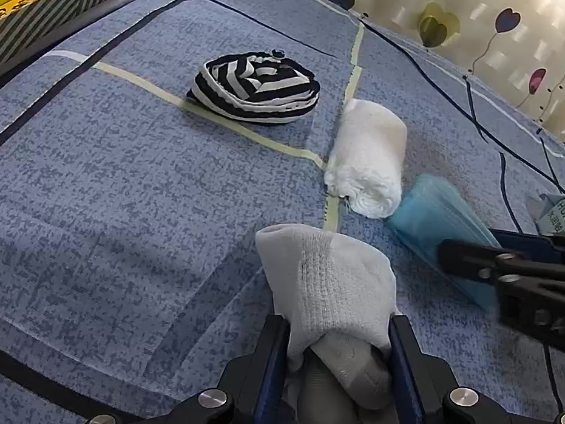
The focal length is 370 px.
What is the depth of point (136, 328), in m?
0.11
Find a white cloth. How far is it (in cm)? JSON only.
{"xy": [364, 168], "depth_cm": 19.2}
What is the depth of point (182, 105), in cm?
18.2
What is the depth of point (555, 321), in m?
0.10
